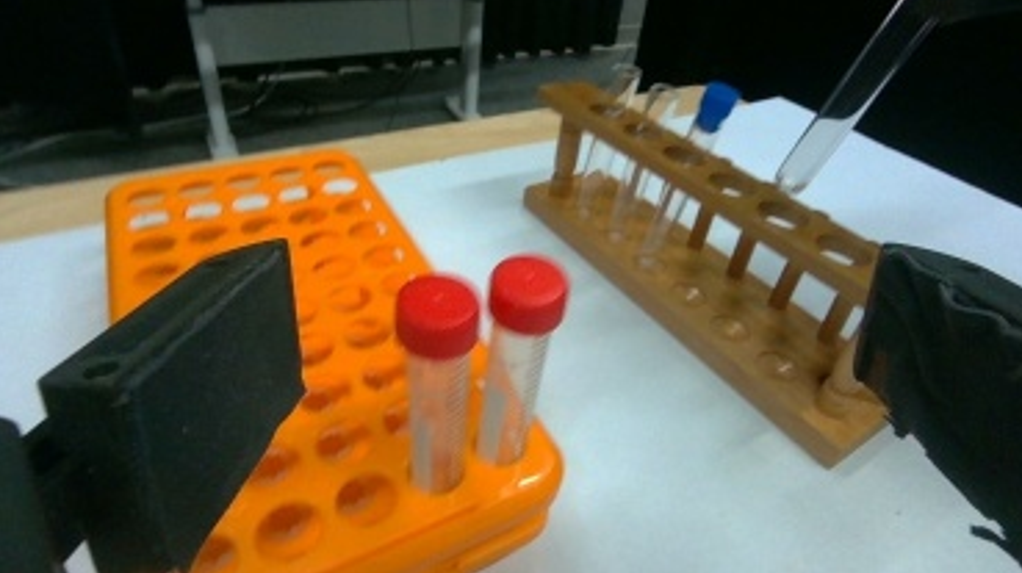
to bring the orange plastic tray located at column 330, row 513 to the blue cap located at column 721, row 98, closer to camera or farther from camera?
[A] closer
[B] farther
[B] farther
From the orange plastic tray located at column 330, row 513, in which camera directions and by how much does the red cap located at column 530, row 286 lie? Left/right, up/down, forward/back please.
[A] 5.7 cm to the left, 6.7 cm up and 1.9 cm back
[B] 5.7 cm to the right, 6.7 cm down and 1.9 cm back
[C] 5.7 cm to the left, 6.7 cm down and 1.9 cm back
[D] 5.7 cm to the right, 6.7 cm up and 1.9 cm back
[D] 5.7 cm to the right, 6.7 cm up and 1.9 cm back
quick one: does the red cap located at column 530, row 286 move right or left to get to the blue cap located at column 721, row 98?
[A] right
[B] left
[A] right
With the orange plastic tray located at column 330, row 513 as the goal, is the required motion of the wooden rack located at column 779, row 350 to the left or to the right in the image?
[A] right
[B] left
[B] left
When the orange plastic tray located at column 330, row 513 is the comparison point, does the wooden rack located at column 779, row 350 sit farther from the camera or closer to it?
[A] closer
[B] farther
[B] farther
Vertically in the frame, which direction is the blue cap located at column 721, row 98 from the orange plastic tray located at column 330, row 513: down or up?
[A] up
[B] down
[A] up
